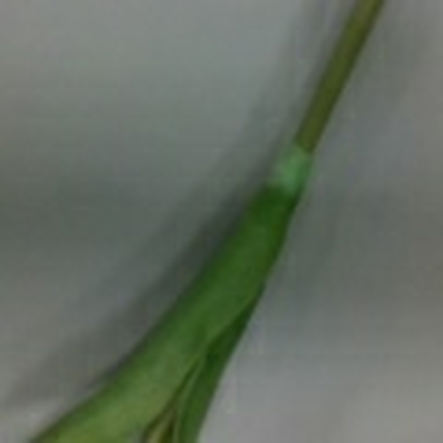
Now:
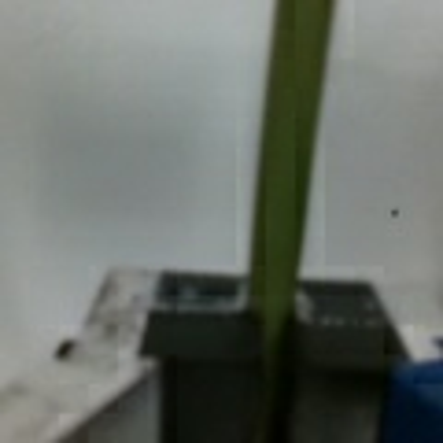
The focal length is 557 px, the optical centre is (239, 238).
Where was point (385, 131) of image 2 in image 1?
out of view
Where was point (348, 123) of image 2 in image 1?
out of view
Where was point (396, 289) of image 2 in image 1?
out of view
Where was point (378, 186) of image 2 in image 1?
out of view
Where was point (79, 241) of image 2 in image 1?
out of view
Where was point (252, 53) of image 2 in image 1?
out of view
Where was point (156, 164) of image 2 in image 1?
out of view
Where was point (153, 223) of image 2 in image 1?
out of view
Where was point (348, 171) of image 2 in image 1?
out of view
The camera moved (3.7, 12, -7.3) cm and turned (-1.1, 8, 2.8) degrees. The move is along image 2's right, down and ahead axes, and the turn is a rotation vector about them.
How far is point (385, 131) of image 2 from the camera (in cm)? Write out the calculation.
Match in image 1: out of view, so can't triangulate
Estimated depth ~ 24.6 cm
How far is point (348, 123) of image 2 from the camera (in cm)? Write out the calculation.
Match in image 1: out of view, so can't triangulate
Estimated depth ~ 24.2 cm
